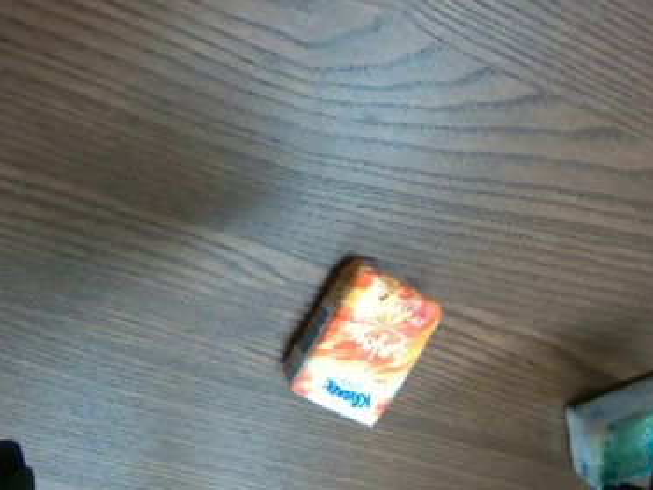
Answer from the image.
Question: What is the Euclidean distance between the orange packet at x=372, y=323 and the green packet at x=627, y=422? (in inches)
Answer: 7 in

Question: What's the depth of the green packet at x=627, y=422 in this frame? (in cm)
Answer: 33 cm

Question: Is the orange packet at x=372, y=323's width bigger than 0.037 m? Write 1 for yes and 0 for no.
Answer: 1

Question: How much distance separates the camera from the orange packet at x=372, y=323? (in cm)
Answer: 28 cm

